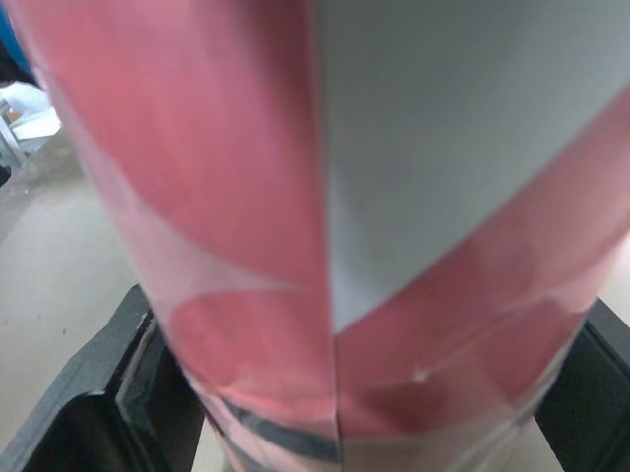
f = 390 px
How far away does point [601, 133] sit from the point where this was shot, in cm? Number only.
5.4
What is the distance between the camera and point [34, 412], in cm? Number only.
5.3
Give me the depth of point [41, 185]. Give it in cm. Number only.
19.8
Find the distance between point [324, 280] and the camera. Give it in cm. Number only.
4.7
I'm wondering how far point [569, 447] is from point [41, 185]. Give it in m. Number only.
0.237
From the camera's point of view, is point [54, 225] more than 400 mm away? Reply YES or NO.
NO
